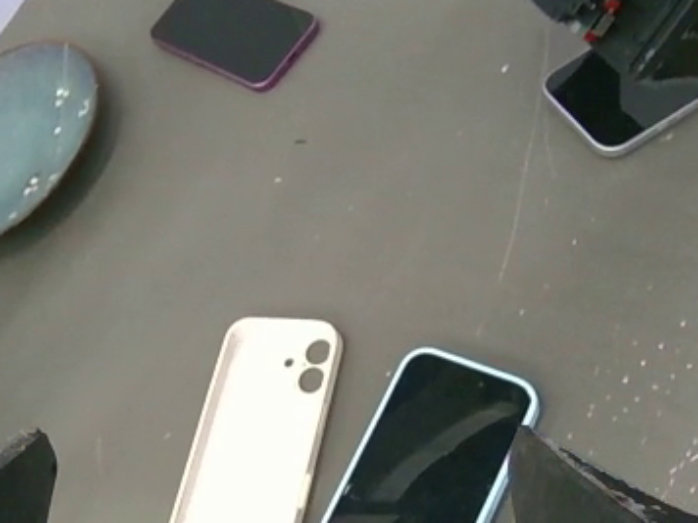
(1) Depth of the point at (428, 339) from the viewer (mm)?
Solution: 426 mm
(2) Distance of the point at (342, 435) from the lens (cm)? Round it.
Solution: 41 cm
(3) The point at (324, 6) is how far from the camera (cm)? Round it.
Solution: 60 cm
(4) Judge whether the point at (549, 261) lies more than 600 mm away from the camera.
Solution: No
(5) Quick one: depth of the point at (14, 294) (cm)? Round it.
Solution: 57 cm
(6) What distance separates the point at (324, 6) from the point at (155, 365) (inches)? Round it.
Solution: 12 in
